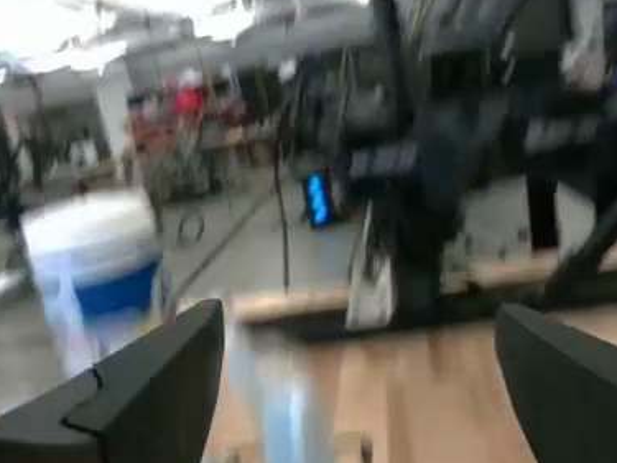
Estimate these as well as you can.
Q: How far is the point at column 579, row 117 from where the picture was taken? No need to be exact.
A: ~36 cm.
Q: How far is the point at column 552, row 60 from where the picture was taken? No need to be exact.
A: ~92 cm.
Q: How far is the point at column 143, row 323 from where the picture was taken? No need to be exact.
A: ~45 cm.
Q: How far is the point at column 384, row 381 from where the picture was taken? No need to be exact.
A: ~50 cm.
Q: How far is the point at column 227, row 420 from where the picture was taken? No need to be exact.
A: ~48 cm.
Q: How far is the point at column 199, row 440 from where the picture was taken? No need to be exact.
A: ~9 cm.
